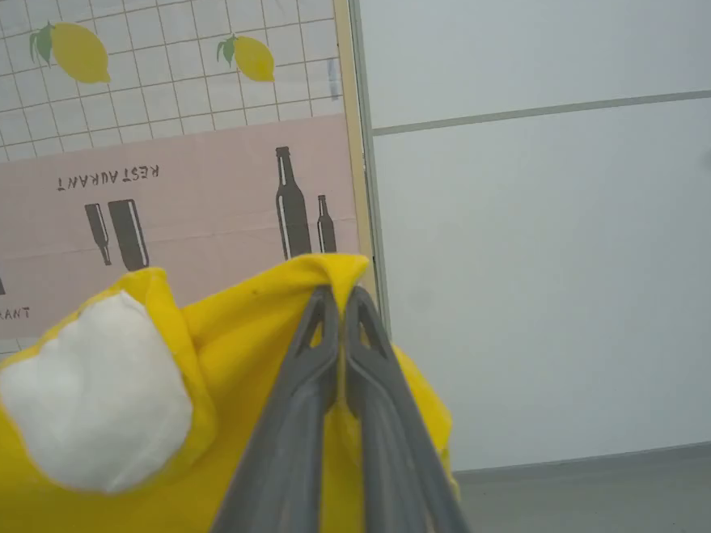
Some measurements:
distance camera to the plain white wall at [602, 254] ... 842mm
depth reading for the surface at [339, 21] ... 569mm
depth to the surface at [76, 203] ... 612mm
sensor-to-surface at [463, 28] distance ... 704mm
